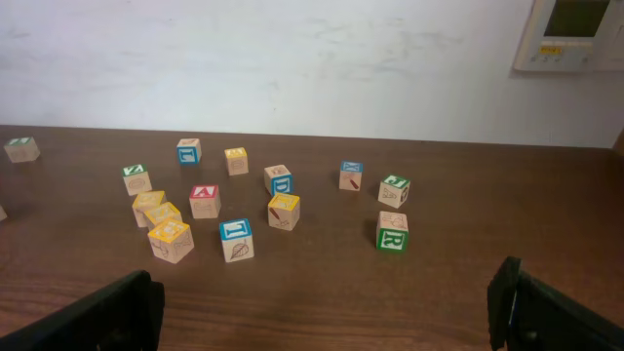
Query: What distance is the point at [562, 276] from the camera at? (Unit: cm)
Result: around 32.4 centimeters
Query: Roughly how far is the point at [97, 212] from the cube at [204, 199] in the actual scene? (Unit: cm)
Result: around 14.4 centimeters
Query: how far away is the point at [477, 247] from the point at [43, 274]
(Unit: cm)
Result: around 45.9 centimeters
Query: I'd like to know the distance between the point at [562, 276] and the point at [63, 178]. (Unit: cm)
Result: around 65.2 centimeters
